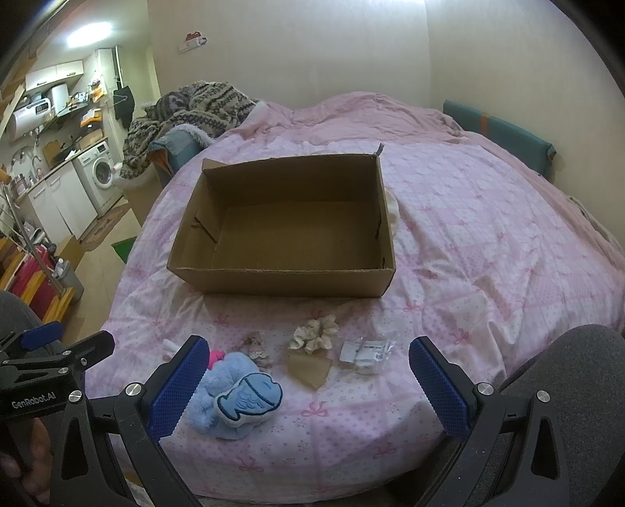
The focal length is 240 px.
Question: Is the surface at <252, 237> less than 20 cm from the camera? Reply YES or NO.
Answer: NO

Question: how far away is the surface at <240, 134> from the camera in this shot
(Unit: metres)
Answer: Somewhere near 0.89 m.

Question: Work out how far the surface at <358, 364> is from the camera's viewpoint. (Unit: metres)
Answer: Maybe 0.23 m.

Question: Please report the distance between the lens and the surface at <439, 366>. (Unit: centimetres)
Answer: 8 cm or so.

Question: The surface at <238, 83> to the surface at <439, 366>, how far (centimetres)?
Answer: 195 cm or so.

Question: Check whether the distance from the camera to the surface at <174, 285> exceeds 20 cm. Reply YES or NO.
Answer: YES

